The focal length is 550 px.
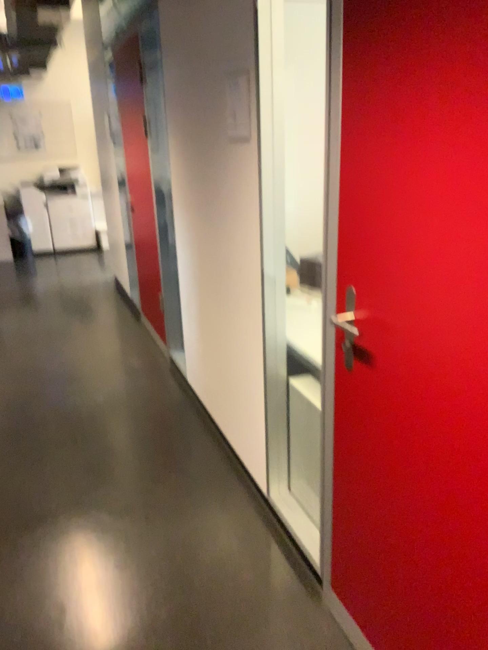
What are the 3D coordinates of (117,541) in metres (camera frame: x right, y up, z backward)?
(-0.51, -0.91, -2.23)

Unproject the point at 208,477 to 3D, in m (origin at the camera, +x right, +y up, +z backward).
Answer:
(-0.17, -0.77, -2.64)

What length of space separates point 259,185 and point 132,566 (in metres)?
1.50

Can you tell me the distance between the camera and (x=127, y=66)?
11.9 feet

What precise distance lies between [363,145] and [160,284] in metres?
3.01

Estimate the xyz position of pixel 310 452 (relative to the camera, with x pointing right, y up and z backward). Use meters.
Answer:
(0.25, -0.49, -2.01)

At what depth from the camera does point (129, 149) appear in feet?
12.6

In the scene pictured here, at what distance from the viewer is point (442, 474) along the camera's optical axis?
115 cm

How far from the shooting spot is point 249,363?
2174mm

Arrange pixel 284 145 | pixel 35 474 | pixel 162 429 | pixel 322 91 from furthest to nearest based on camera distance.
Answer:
1. pixel 162 429
2. pixel 35 474
3. pixel 284 145
4. pixel 322 91

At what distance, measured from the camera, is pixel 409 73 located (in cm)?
106

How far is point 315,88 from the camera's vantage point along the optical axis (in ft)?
5.74

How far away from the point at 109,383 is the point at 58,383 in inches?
14.1

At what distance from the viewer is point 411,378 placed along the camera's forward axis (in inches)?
47.5

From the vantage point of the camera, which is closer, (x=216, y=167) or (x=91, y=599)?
(x=91, y=599)

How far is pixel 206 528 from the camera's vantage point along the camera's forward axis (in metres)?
2.29

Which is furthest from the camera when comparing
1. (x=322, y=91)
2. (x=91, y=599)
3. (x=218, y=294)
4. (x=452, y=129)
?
(x=218, y=294)

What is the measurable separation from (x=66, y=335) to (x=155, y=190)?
1.68 meters

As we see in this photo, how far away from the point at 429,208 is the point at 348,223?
336 millimetres

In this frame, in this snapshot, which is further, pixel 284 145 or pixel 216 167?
pixel 216 167

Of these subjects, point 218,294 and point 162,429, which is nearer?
point 218,294

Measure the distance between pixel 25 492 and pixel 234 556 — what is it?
3.56ft

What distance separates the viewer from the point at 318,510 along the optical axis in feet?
5.78
